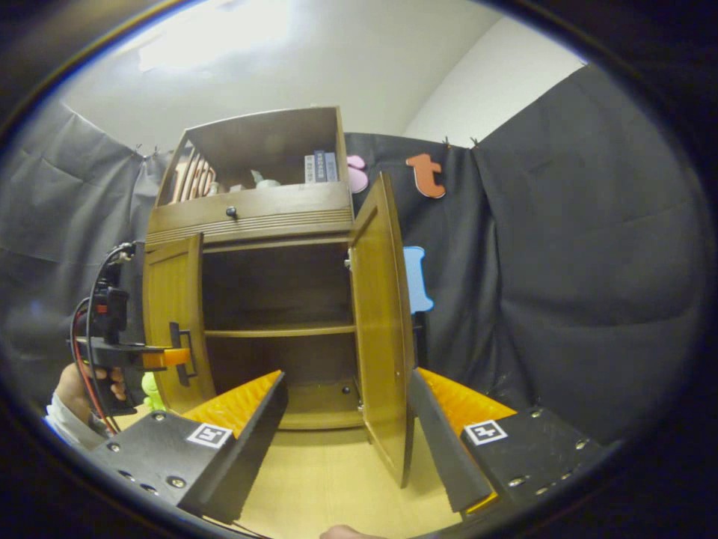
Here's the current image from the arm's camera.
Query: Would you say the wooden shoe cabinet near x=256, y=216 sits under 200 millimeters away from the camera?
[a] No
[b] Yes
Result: a
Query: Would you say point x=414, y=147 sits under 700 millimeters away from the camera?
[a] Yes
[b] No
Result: b
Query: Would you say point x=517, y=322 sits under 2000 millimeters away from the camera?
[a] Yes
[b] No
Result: a
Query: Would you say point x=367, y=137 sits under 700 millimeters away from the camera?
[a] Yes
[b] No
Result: b
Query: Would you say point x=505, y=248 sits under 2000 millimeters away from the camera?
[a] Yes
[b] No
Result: a
